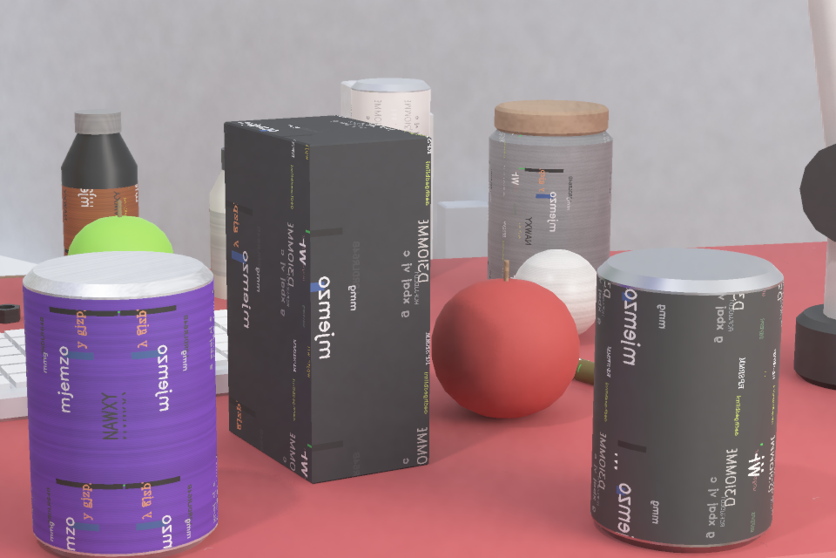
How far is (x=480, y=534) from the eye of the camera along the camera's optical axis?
28.53 inches

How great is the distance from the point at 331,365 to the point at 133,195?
0.424 meters

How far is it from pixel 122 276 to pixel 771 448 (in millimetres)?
265

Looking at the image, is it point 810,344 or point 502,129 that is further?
point 502,129

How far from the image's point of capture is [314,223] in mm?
762

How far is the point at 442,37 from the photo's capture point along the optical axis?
13.597ft

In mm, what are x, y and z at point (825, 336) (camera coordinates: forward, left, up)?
(937, -214, -30)

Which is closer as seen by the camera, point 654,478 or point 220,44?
point 654,478

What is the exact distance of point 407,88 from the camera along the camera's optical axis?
116.9cm

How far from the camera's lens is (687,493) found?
695 millimetres

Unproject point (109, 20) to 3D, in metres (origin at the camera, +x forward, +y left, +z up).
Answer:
(4.993, 0.864, 0.722)

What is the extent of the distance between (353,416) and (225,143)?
0.144 metres

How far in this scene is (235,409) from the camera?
0.852 m

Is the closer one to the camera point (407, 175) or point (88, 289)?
point (88, 289)

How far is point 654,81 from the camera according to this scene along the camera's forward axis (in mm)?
3754

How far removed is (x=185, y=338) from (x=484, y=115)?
3.440 meters

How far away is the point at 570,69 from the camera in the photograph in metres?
3.901
